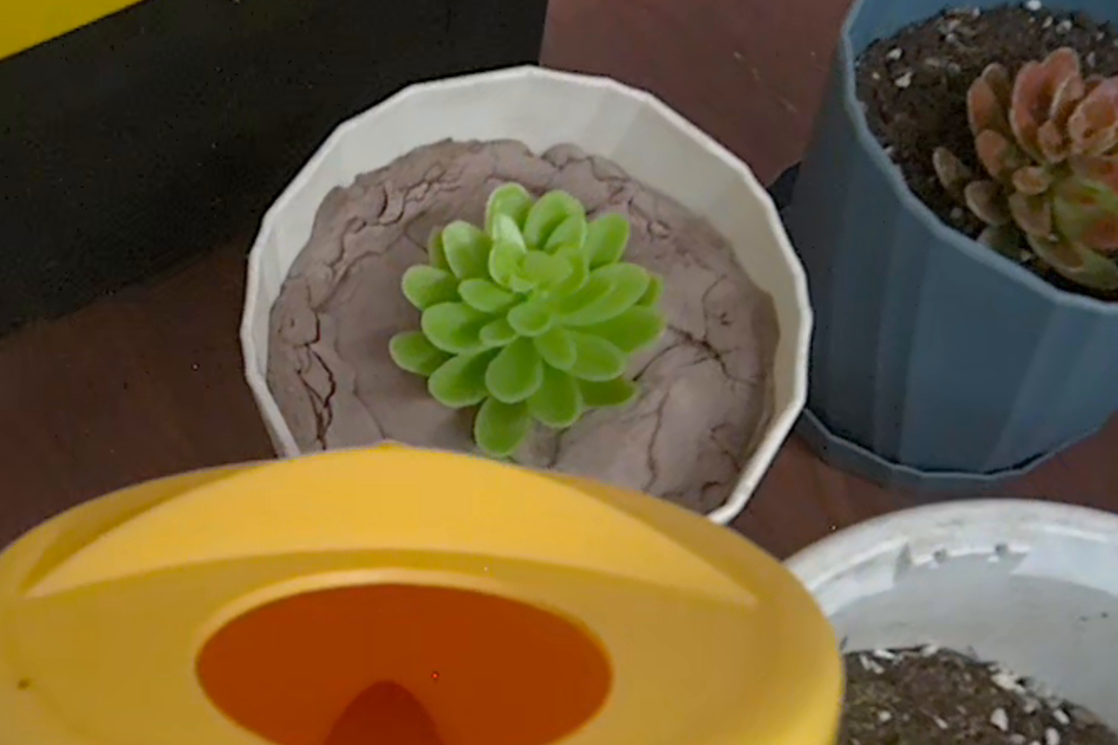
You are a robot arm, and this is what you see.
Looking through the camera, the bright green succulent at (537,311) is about 0.282 meters away.
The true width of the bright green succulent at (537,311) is 0.064 meters.
